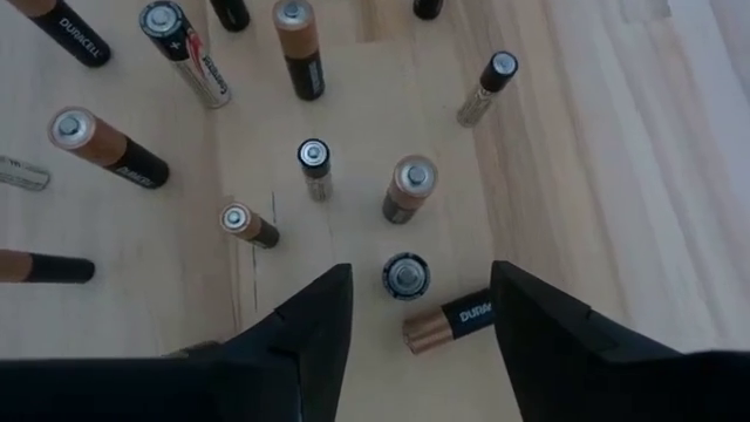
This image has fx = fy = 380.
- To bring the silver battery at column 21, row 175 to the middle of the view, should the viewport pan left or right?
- left
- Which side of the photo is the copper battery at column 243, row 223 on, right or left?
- left
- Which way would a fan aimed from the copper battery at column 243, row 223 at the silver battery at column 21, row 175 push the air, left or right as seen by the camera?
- left
